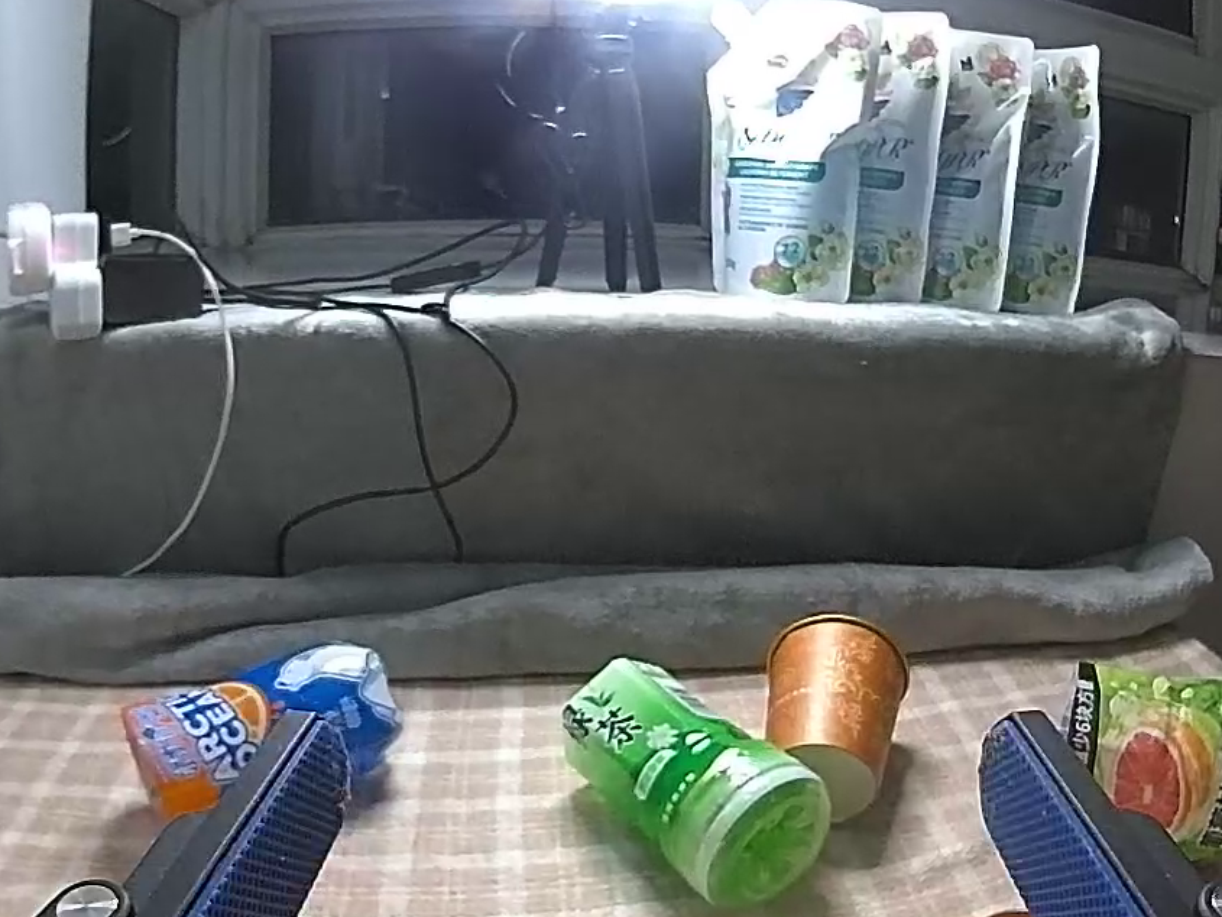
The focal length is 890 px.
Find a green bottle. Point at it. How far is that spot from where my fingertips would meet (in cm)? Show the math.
Where the fingertips would meet: pixel (664, 709), depth: about 13.1 cm
Green bottle: pixel (718, 797), depth: about 30.7 cm
Ahead = object depth - fingertip depth = 30.7 - 13.1 = 17.6 cm
Right of the fingertips: about 1.9 cm
Down from the fingertips: about 8.1 cm
Straight-line distance = sqrt(ahead^2 + right^2 + down^2) = sqrt(17.6^2 + 1.9^2 + 8.1^2) = 19.5 cm
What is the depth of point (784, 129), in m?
0.58
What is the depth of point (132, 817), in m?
0.33
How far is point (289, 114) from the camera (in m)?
1.11
